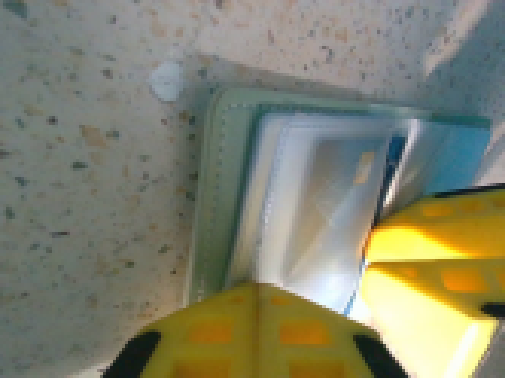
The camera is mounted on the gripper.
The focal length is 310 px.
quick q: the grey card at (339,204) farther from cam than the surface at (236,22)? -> yes
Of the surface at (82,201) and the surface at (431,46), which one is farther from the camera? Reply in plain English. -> Out of the surface at (431,46) and the surface at (82,201), the one further from the camera is the surface at (431,46).
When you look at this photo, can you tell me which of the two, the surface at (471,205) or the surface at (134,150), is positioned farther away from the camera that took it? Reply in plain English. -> Of the surface at (471,205) and the surface at (134,150), the one farther from the camera is the surface at (471,205).
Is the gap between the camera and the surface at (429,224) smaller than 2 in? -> no
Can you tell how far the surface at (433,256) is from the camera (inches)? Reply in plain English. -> In camera coordinates, the surface at (433,256) has a depth of 4.7 in.
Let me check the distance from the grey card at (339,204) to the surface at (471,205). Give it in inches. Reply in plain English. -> The distance separating the grey card at (339,204) and the surface at (471,205) is roughly 2.3 in.
